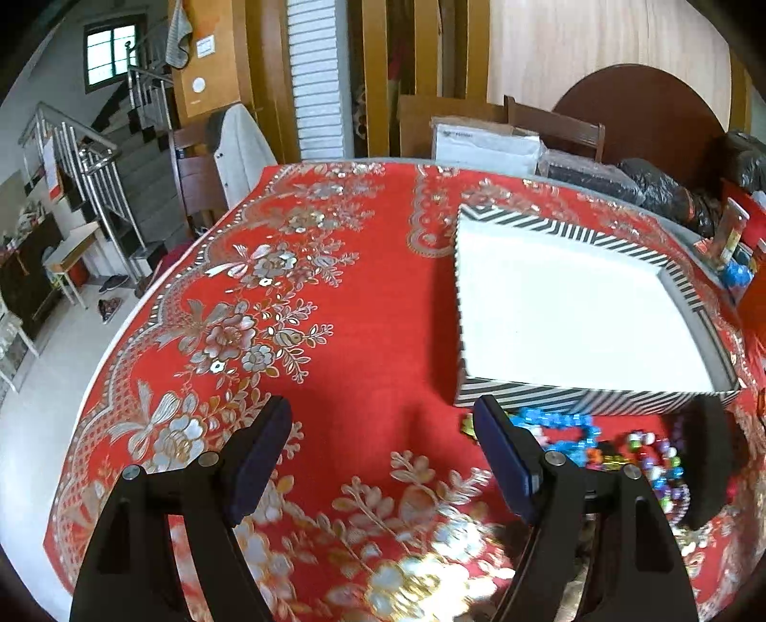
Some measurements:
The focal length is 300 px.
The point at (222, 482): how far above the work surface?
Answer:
97 mm
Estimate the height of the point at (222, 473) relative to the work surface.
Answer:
96 mm
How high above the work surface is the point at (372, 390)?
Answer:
0 mm
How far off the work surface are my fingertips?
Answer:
51 mm
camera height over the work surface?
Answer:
170 mm
